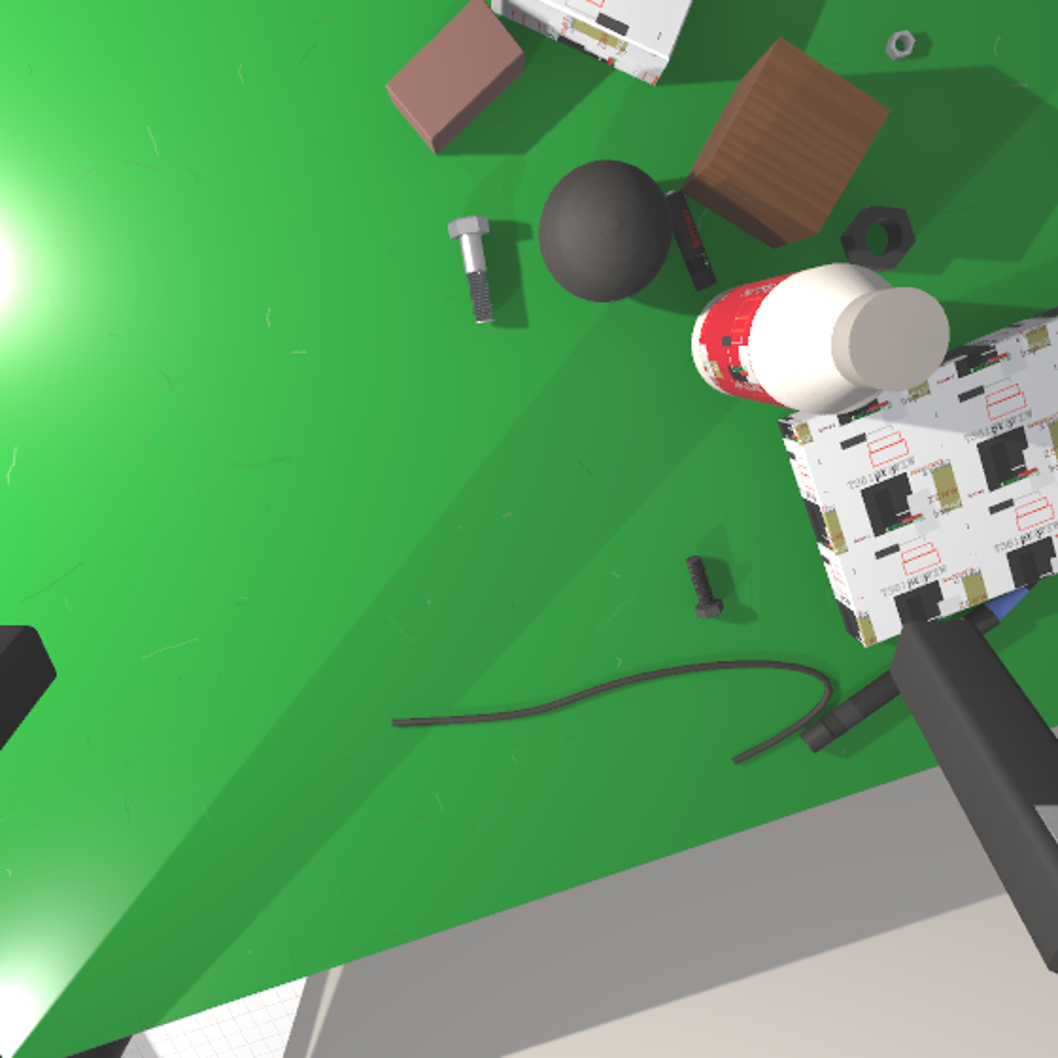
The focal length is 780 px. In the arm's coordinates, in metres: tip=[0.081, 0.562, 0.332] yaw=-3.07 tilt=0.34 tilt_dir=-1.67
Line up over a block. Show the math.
Block: pixel (458, 74)
Spot straight below the gripper: (490, 419)
Offset right in the image ≈ -0.010 m
Offset up in the image ≈ 0.143 m
Image right, in the arm's axes = (cos(yaw), sin(yaw)) = (cos(-3.07), sin(-3.07)) = (-0.997, -0.072)
Image up, in the arm's axes = (-sin(yaw), cos(yaw)) = (0.072, -0.997)
Move = offset right * image right + offset up * image up = -0.010 * (-0.997, -0.072) + 0.143 * (0.072, -0.997) = (0.020, -0.142) m
New position = tip + move = (0.081, 0.562) + (0.020, -0.142) = (0.101, 0.420) m
Length of the move = sqrt(0.020^2 + (-0.142)^2) = 0.143 m
Lined up before the move (within 0.02 m)? 0.143 >= 0.02, so no
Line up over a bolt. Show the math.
Bolt: pixel (473, 261)
Spot straight below the gripper: (490, 419)
Offset right in the image ≈ -0.007 m
Offset up in the image ≈ 0.072 m
Image right, in the arm's axes = (cos(yaw), sin(yaw)) = (cos(-3.07), sin(-3.07)) = (-0.997, -0.072)
Image up, in the arm's axes = (-sin(yaw), cos(yaw)) = (0.072, -0.997)
Move = offset right * image right + offset up * image up = -0.007 * (-0.997, -0.072) + 0.072 * (0.072, -0.997) = (0.012, -0.071) m
New position = tip + move = (0.081, 0.562) + (0.012, -0.071) = (0.093, 0.491) m
Length of the move = sqrt(0.012^2 + (-0.071)^2) = 0.072 m
Lined up before the move (within 0.02 m)? 0.072 >= 0.02, so no
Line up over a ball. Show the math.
Ball: pixel (605, 231)
Spot straight below the gripper: (490, 419)
Offset right in the image ≈ 0.047 m
Offset up in the image ≈ 0.078 m
Image right, in the arm's axes = (cos(yaw), sin(yaw)) = (cos(-3.07), sin(-3.07)) = (-0.997, -0.072)
Image up, in the arm's axes = (-sin(yaw), cos(yaw)) = (0.072, -0.997)
Move = offset right * image right + offset up * image up = 0.047 * (-0.997, -0.072) + 0.078 * (0.072, -0.997) = (-0.041, -0.081) m
New position = tip + move = (0.081, 0.562) + (-0.041, -0.081) = (0.040, 0.481) m
Length of the move = sqrt((-0.041)^2 + (-0.081)^2) = 0.091 m
Lined up before the move (within 0.02 m)? 0.091 >= 0.02, so no
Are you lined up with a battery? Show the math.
Battery: pixel (690, 242)
Spot straight below the gripper: (490, 419)
Offset right in the image ≈ 0.092 m
Offset up in the image ≈ 0.079 m
Image right, in the arm's axes = (cos(yaw), sin(yaw)) = (cos(-3.07), sin(-3.07)) = (-0.997, -0.072)
Image up, in the arm's axes = (-sin(yaw), cos(yaw)) = (0.072, -0.997)
Move = offset right * image right + offset up * image up = 0.092 * (-0.997, -0.072) + 0.079 * (0.072, -0.997) = (-0.086, -0.085) m
New position = tip + move = (0.081, 0.562) + (-0.086, -0.085) = (-0.005, 0.477) m
Length of the move = sqrt((-0.086)^2 + (-0.085)^2) = 0.121 m
Lined up (within 0.02 m)? 0.121 >= 0.02, so no
